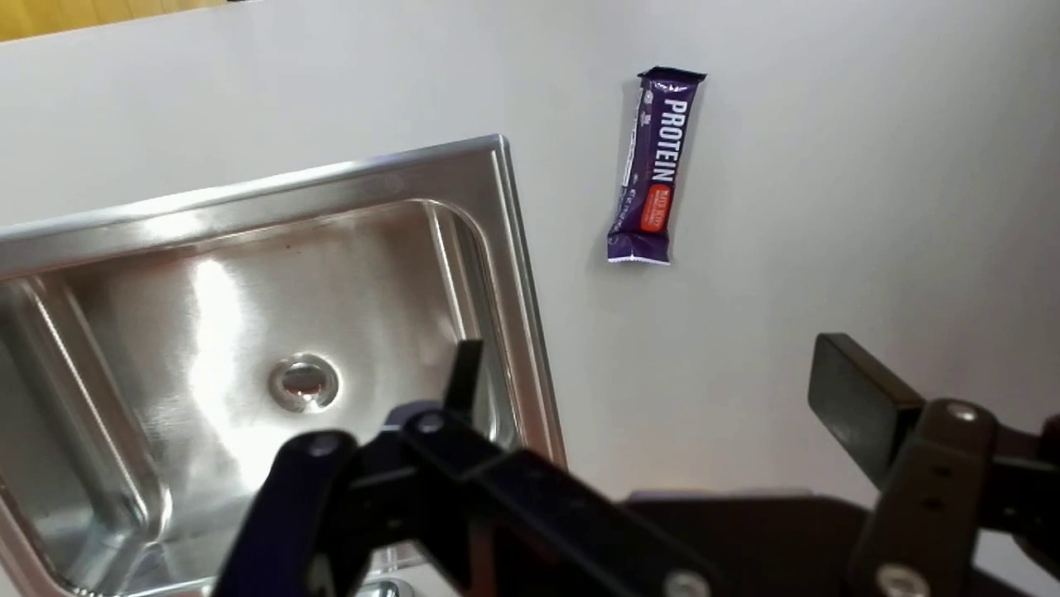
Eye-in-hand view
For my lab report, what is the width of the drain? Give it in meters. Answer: 0.062
